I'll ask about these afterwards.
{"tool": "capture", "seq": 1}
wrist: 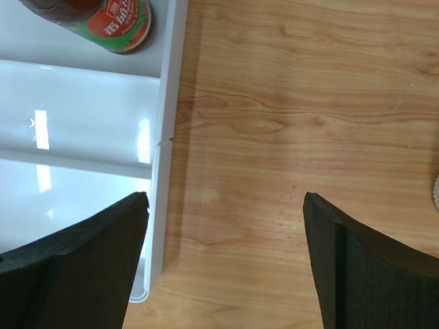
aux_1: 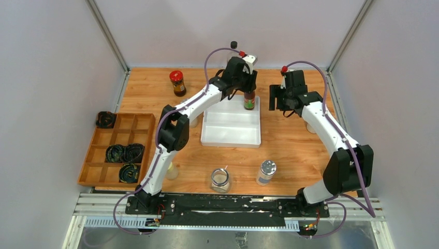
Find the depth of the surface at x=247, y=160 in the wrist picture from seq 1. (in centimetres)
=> 30.1cm.
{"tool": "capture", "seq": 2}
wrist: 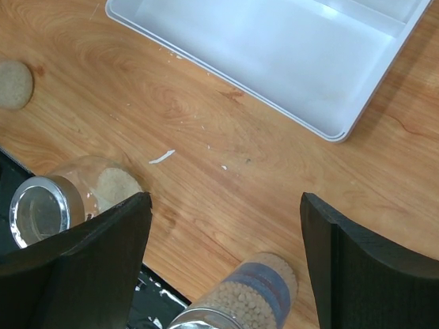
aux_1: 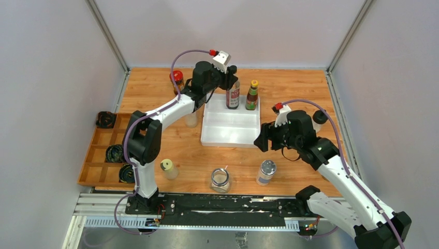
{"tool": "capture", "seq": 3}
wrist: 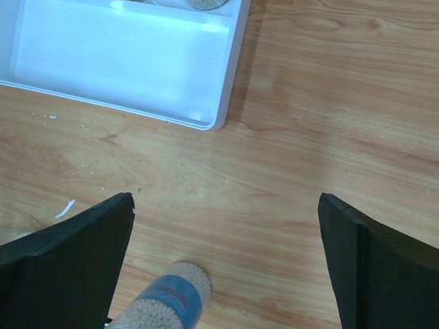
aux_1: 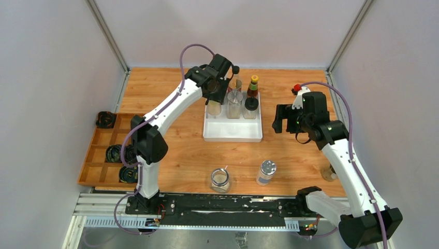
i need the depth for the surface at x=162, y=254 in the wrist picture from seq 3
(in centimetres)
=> 37.8cm.
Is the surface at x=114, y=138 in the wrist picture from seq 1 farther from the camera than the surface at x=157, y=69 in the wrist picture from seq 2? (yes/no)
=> No.
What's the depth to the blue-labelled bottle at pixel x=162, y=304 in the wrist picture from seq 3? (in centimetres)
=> 28.2cm.
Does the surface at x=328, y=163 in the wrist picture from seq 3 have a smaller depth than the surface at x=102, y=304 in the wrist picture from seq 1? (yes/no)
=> No.
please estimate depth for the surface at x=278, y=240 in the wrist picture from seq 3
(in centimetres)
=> 34.7cm.
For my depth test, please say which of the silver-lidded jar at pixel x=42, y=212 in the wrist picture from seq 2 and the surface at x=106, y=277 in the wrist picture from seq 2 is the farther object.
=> The silver-lidded jar at pixel x=42, y=212 in the wrist picture from seq 2.
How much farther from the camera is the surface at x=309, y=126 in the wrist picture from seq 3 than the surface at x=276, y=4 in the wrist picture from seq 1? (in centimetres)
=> 5.3cm.
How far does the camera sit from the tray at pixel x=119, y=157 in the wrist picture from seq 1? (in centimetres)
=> 31.2cm.
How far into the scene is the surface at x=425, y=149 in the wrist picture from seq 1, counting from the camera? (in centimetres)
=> 28.2cm.
